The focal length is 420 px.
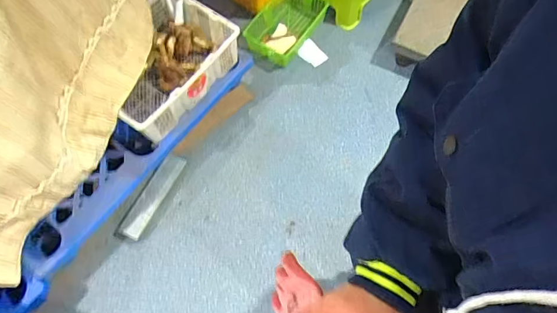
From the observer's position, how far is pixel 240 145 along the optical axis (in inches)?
59.89

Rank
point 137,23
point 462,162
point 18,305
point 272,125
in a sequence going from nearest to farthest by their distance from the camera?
point 462,162 → point 18,305 → point 137,23 → point 272,125

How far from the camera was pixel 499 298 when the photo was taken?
0.22 meters

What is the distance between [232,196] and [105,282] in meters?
0.47

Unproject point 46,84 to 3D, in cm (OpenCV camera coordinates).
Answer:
(-60.7, -19.0, 114.0)

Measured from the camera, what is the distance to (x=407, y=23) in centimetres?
145.2

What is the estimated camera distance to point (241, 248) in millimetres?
1371

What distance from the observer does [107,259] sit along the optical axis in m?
1.36

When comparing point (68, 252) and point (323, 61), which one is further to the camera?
point (323, 61)

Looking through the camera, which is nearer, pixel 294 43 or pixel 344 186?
pixel 344 186

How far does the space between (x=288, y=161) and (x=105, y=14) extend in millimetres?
724

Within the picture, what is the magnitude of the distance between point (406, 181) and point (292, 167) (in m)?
1.05

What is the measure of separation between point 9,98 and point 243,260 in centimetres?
77.7

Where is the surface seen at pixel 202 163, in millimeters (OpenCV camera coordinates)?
(-264, 24, 1497)

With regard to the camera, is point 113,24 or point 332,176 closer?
point 113,24

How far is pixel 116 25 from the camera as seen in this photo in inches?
51.08

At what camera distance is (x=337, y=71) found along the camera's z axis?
1597mm

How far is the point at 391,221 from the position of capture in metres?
0.41

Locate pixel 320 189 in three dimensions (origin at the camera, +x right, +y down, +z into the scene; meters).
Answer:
(0.145, 0.112, 1.422)

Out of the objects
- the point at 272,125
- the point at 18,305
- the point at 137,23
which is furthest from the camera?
the point at 272,125

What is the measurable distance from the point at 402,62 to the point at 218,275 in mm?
1007

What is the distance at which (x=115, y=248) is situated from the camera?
1.38 metres

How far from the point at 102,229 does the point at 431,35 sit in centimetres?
129.9
